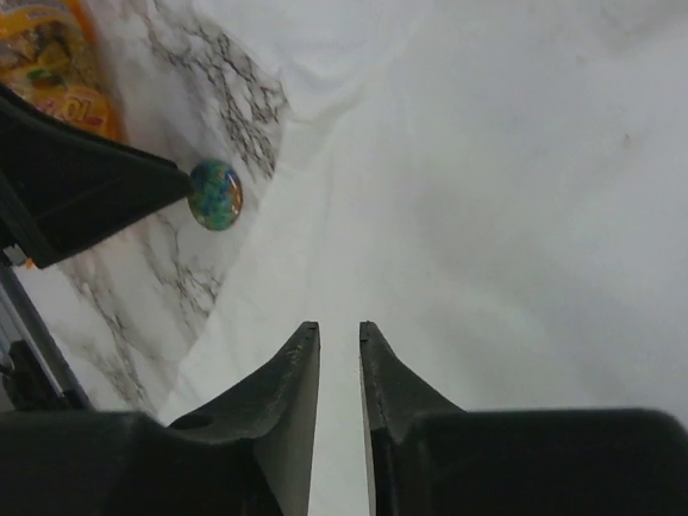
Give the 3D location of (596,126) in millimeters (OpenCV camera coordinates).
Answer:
(92, -47, 167)

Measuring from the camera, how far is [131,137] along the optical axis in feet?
1.124

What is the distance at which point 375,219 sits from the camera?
0.226m

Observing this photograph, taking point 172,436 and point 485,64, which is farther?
point 485,64

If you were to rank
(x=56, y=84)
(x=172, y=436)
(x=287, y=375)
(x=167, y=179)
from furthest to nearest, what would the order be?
1. (x=56, y=84)
2. (x=167, y=179)
3. (x=287, y=375)
4. (x=172, y=436)

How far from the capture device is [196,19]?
0.291m

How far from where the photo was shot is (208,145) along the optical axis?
0.966 feet

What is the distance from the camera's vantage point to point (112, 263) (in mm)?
377

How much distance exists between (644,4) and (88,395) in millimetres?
475

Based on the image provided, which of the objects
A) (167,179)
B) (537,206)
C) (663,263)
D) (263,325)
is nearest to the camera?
(663,263)

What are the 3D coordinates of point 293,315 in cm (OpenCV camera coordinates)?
(-2.8, 3.2, 26.4)

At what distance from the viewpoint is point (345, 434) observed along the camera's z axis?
9.82 inches

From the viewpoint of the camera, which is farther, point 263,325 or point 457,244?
point 263,325

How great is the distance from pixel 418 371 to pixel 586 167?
0.114m

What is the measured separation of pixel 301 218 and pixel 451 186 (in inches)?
3.43

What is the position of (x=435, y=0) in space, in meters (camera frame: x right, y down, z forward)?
(0.038, -0.107, 0.195)

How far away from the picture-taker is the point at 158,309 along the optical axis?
1.128 ft

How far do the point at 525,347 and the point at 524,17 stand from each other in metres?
0.129

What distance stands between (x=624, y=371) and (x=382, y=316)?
105 millimetres

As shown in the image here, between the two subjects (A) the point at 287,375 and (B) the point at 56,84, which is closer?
(A) the point at 287,375

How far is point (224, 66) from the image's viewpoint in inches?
11.01

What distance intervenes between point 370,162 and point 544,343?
0.112 meters

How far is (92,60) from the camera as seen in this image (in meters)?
0.343
